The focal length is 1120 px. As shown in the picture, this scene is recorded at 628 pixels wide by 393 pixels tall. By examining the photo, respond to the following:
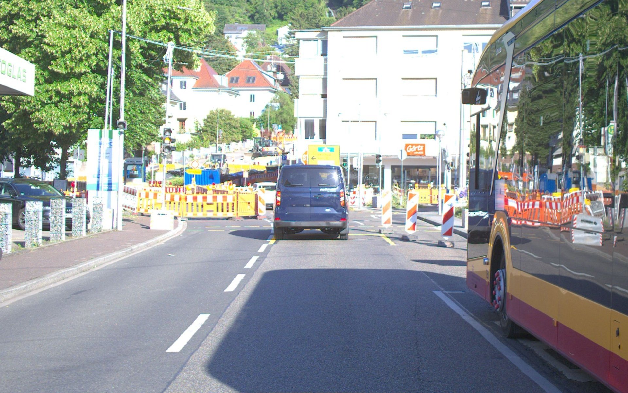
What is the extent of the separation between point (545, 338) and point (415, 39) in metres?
70.7

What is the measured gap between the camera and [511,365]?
370 inches

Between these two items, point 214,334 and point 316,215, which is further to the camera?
point 316,215

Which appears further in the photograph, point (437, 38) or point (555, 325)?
point (437, 38)

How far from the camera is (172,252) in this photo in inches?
963

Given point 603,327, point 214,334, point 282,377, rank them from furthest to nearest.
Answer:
point 214,334 > point 282,377 > point 603,327

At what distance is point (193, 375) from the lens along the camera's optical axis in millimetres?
8818

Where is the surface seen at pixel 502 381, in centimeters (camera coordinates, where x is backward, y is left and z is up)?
(-864, -147, -144)

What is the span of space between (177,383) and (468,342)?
348cm

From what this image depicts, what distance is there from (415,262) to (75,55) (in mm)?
25136

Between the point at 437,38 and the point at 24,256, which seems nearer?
the point at 24,256

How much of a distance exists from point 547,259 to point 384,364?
1621 millimetres

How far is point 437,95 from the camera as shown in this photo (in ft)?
257

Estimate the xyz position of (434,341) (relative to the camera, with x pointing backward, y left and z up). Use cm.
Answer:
(-1086, -118, -143)

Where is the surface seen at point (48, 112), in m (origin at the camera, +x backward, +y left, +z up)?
(-43.40, 10.18, 3.06)

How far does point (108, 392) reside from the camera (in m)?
8.19

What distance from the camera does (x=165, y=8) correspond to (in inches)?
1759

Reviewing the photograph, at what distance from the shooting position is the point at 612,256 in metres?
7.11

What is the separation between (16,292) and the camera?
15.4 m

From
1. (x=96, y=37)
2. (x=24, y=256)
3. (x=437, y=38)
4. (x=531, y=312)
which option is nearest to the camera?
(x=531, y=312)

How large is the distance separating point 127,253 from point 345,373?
15530mm

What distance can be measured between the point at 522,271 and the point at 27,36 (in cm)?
3803

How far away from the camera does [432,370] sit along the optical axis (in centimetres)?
929
